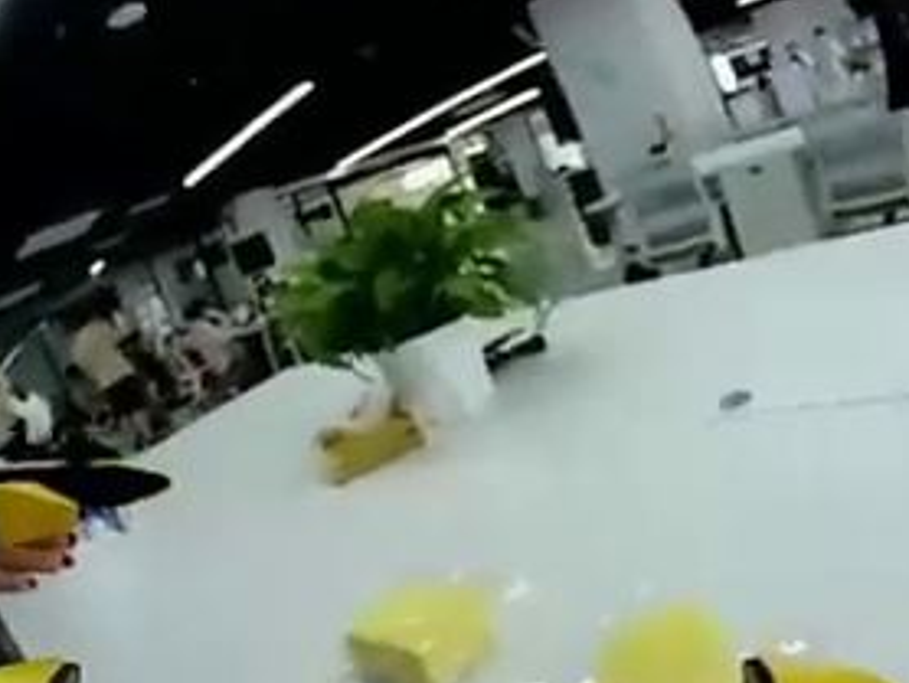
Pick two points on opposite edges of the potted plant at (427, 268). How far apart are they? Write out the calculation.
Real size ≈ 28.3 cm
Endpoints: (373, 363), (472, 190)
Size in the image = √((472 − 373)² + (363 − 190)²) = 199 px
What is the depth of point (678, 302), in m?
1.06
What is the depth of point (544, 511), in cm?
59.9
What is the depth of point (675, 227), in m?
3.45
